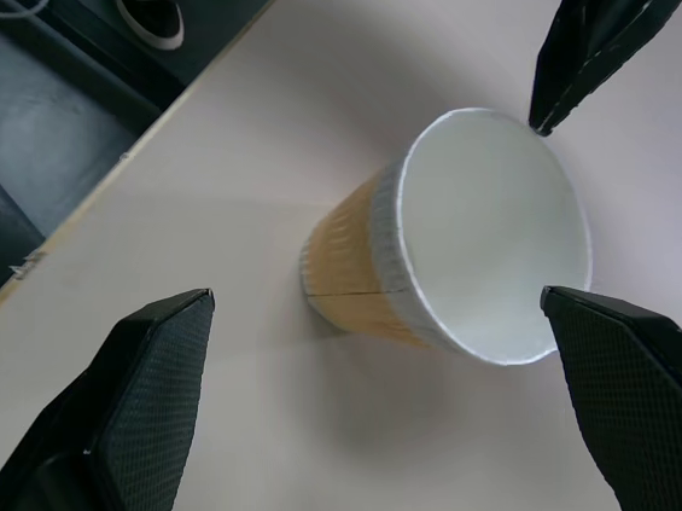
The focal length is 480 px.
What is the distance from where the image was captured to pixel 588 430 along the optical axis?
0.290 ft

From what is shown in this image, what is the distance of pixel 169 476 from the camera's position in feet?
0.24

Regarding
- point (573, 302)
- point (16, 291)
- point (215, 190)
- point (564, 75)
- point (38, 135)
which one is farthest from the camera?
point (38, 135)

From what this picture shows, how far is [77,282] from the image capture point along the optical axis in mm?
169

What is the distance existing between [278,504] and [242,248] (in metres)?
0.10

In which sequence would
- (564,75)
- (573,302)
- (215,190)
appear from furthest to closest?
(215,190), (564,75), (573,302)

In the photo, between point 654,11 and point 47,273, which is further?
point 47,273

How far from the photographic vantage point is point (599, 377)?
82 mm

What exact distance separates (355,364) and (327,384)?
0.02 meters

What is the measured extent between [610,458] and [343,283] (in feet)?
0.31

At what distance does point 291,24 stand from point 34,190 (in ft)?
2.54

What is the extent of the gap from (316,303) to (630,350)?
0.13 m

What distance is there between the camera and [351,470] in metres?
0.20

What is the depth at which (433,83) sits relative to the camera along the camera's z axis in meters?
0.28

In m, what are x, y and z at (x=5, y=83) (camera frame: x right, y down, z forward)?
(-0.589, -0.302, 0.809)

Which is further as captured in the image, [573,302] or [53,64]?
[53,64]

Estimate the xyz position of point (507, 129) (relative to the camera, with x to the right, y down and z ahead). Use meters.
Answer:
(0.050, -0.038, 0.143)

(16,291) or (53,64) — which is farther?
(53,64)

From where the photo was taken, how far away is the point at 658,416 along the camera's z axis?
0.222ft

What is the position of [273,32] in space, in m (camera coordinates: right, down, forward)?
(-0.033, -0.110, 0.232)

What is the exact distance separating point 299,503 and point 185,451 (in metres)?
0.12

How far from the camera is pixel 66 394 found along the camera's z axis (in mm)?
63

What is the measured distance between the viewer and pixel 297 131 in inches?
8.89
